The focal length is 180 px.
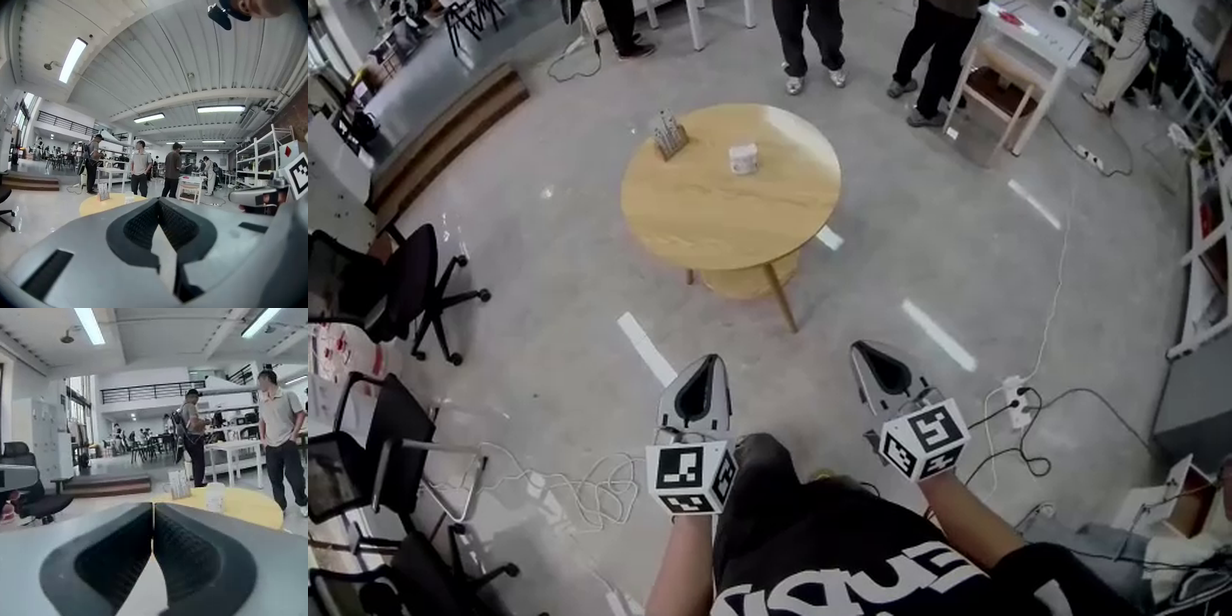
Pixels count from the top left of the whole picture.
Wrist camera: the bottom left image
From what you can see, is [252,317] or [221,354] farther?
[221,354]

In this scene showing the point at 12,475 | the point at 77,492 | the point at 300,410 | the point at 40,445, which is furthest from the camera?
the point at 77,492

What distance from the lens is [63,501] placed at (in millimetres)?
1859

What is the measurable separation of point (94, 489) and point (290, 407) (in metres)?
3.465

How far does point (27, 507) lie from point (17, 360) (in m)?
2.692

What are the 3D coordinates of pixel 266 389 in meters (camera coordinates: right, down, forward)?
(1.146, -0.679, 1.496)

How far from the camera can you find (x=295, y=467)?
5.004ft

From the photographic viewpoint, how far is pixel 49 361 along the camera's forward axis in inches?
124.60

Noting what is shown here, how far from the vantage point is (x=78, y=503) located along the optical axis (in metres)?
3.077

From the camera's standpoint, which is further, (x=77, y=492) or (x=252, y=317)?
(x=77, y=492)

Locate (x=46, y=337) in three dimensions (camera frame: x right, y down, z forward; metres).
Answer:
(-1.918, -2.052, 2.272)

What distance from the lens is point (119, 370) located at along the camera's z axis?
3600 millimetres

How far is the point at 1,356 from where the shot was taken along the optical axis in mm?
2050

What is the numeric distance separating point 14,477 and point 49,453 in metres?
3.421

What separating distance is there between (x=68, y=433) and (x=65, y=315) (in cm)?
266.4

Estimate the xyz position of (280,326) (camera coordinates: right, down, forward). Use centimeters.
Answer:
(221.4, -217.1, 203.2)

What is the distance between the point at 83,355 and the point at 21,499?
304.5 centimetres

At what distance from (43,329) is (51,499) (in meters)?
2.585

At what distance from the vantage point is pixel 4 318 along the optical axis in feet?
4.997

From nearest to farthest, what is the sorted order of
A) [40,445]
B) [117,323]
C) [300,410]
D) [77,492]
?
[300,410] < [117,323] < [40,445] < [77,492]

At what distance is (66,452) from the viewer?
149.53 inches

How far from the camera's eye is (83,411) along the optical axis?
4689 mm

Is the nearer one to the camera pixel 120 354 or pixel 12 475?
pixel 12 475
